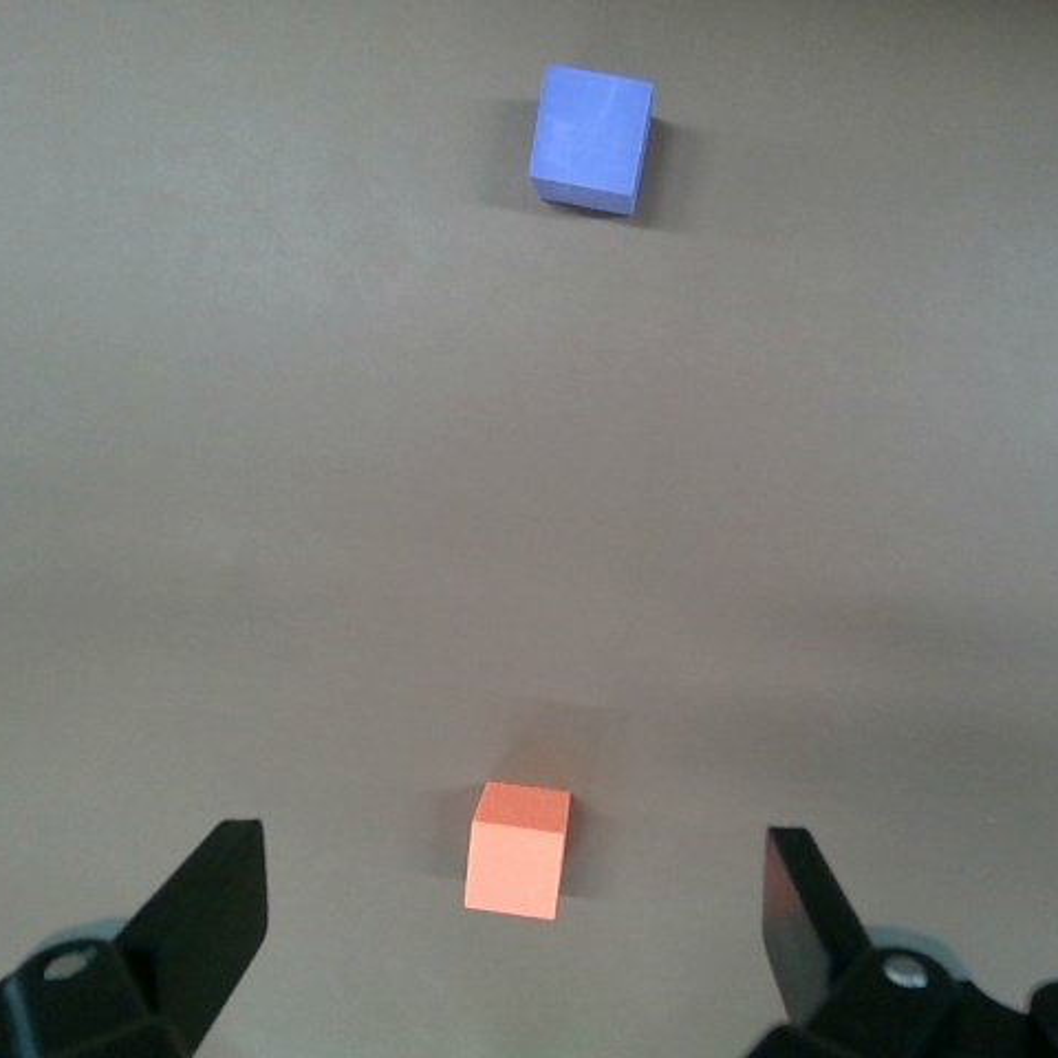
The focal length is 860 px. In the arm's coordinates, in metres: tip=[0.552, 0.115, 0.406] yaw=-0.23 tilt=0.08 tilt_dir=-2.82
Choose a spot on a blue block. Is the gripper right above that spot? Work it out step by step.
Blue block: at (596, 115)
Going straight down, the gripper lands at: (597, 526)
Error right in the image ≈ 0.003 m
Error up in the image ≈ 0.238 m
Image right, in the arm's axes = (cos(yaw), sin(yaw)) = (cos(-0.23), sin(-0.23)) = (0.974, -0.228)
Image up, in the arm's axes = (-sin(yaw), cos(yaw)) = (0.228, 0.974)
Move = error right × image right + error up × image up = 0.003 × (0.974, -0.228) + 0.238 × (0.228, 0.974) = (0.057, 0.231) m
Goal = tip + move = (0.552, 0.115) + (0.057, 0.231) = (0.609, 0.346) m
Distance to move = √(0.057² + 0.231²) = 0.238 m
Lined up (within 0.02 m)? 0.238 ≥ 0.02, so no
